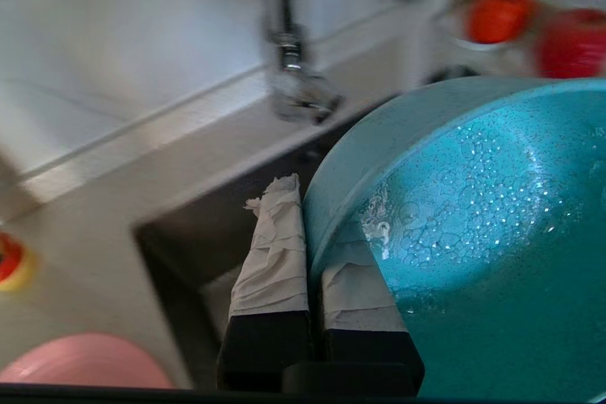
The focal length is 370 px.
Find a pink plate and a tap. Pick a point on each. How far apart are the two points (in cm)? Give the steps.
Pink plate: pixel (84, 359), depth: about 32.7 cm
Tap: pixel (306, 97), depth: about 39.4 cm
Gap in the image plane: about 33.1 cm
Depth gap = 39.4 - 32.7 = 6.7 cm
Distance = sqrt(gap in the image plane^2 + depth gap^2) = sqrt(33.1^2 + 6.7^2) = 33.8 cm
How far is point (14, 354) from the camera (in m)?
0.35
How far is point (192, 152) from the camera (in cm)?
47.2
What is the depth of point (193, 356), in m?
0.37
